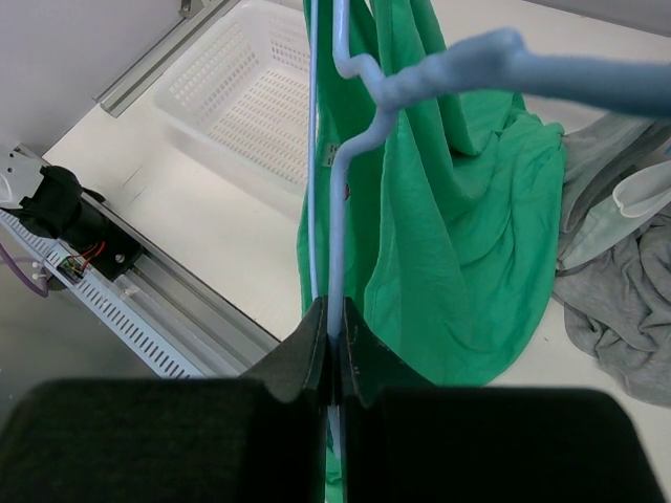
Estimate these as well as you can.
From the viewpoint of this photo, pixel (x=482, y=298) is forty-eight centimetres away.
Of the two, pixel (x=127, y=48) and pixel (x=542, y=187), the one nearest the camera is pixel (x=542, y=187).
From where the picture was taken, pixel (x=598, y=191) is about thirty-nine centimetres away.
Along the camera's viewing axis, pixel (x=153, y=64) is eighty centimetres out.
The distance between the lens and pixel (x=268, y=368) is eight centimetres.
